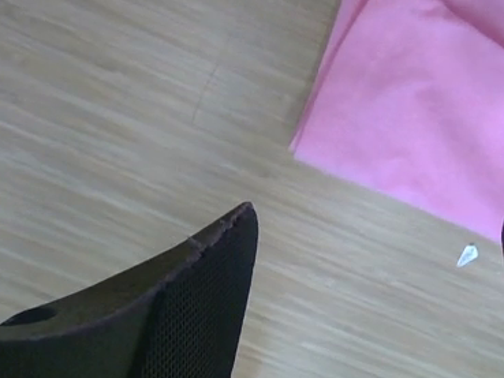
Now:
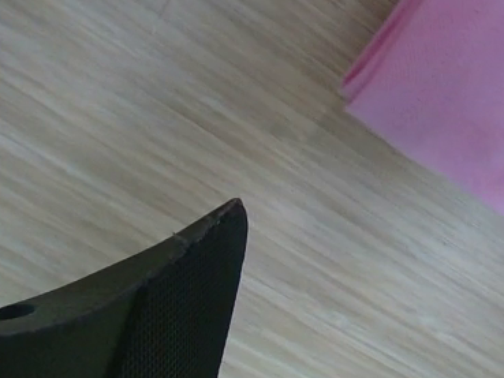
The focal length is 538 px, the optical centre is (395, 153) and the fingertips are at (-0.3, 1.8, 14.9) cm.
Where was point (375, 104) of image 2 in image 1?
[308, 150]
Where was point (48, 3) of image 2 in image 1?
[135, 130]
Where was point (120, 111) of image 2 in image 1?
[181, 179]
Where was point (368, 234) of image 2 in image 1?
[331, 225]
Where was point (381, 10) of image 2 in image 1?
[303, 98]
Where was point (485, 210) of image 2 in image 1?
[396, 200]
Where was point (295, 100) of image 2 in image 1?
[270, 156]
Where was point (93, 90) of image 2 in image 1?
[165, 171]
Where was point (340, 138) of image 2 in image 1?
[298, 172]
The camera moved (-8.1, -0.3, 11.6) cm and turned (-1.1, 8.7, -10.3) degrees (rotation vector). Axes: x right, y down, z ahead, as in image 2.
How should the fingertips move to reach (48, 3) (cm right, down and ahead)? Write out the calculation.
Same point in image 1: (135, 130)
Lens distortion: small
Corrected for the turn = (135, 130) rotated by (1.1, -8.7, 10.3) degrees = (36, 59)
Shift in y = 59 - 3 = 56 px
Pixels from centre = 59 - 153 = -94 px
Depth = (focal length * move down - pixels from centre * move ahead) / shift = (538 * (-0.3) - (-94) * 11.6) / 56 = (-161.4 - (-1090.4)) / 56 = 929 / 56 = 16.6 cm
Right of the camera ~ -10.9 cm
Down from the camera ~ -4.7 cm
Offset = (right, down, depth) - fingertips = (-10.9, -4.7, 16.6) - (-0.3, 1.8, 14.9) = (-10.6, -6.5, 1.7) cm
Between the fingers? no
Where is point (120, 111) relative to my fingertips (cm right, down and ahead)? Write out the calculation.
Same point in image 1: (181, 179)
Lens distortion: small
Corrected for the turn = (181, 179) rotated by (1.1, -8.7, 10.3) degrees = (80, 121)
Shift in x = 80 - 120 = -40 px
Pixels from centre = 80 - 395 = -315 px
Depth = (focal length * move right - pixels from centre * move ahead) / shift = (538 * (-8.1) - (-315) * 11.6) / (-40) = (-4357.8 - (-3654)) / (-40) = -703.8 / (-40) = 17.6 cm
Right of the camera = (x - centre x) * depth / focal length = (120 - 395) * 17.6 / 538 = -9.0 cm
Down from the camera = (y - centre y) * depth / focal length = (111 - 153) * 17.6 / 538 = -1.4 cm
Offset = (right, down, depth) - fingertips = (-9.0, -1.4, 17.6) - (-0.3, 1.8, 14.9) = (-8.7, -3.2, 2.7) cm
Between the fingers? no
